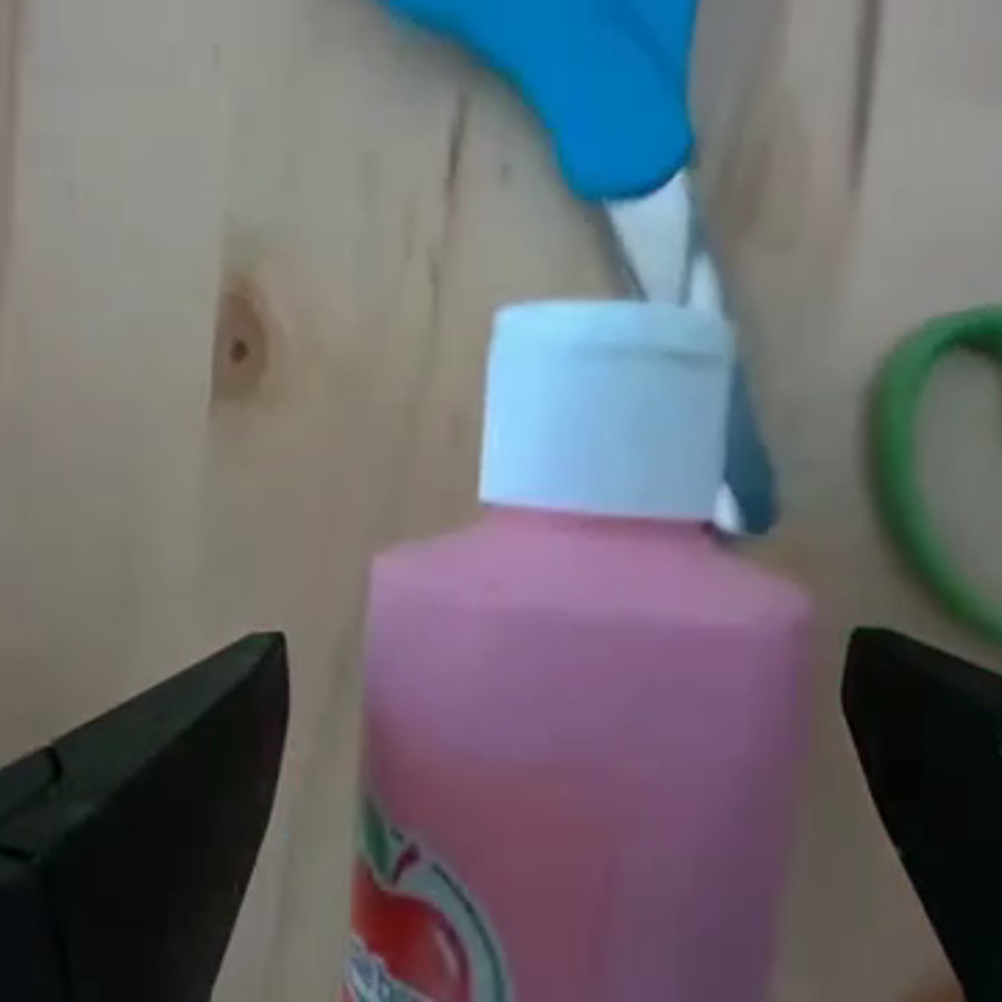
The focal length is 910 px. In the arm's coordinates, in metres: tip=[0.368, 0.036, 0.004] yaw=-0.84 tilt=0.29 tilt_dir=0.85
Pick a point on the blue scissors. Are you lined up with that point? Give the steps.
Blue scissors: at (594, 54)
Spot straight below the gripper: (570, 666)
Offset right in the image ≈ 0.004 m
Offset up in the image ≈ 0.077 m
Image right, in the arm's axes = (cos(yaw), sin(yaw)) = (cos(-0.84), sin(-0.84)) = (0.667, -0.745)
Image up, in the arm's axes = (-sin(yaw), cos(yaw)) = (0.745, 0.667)
Move = offset right × image right + offset up × image up = 0.004 × (0.667, -0.745) + 0.077 × (0.745, 0.667) = (0.060, 0.048) m
Target = tip + move = (0.368, 0.036) + (0.060, 0.048) = (0.428, 0.084) m
Distance to move = √(0.060² + 0.048²) = 0.077 m
Lined up (within 0.02 m)? 0.077 ≥ 0.02, so no
